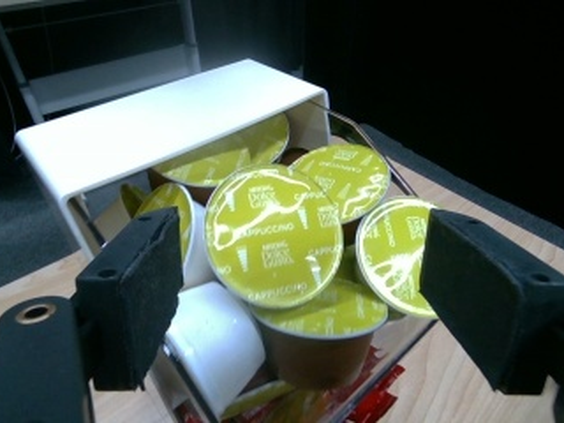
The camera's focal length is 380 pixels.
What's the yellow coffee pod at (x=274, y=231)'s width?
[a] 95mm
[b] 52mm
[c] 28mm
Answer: b
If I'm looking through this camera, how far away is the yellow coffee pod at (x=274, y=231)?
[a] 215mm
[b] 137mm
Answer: b
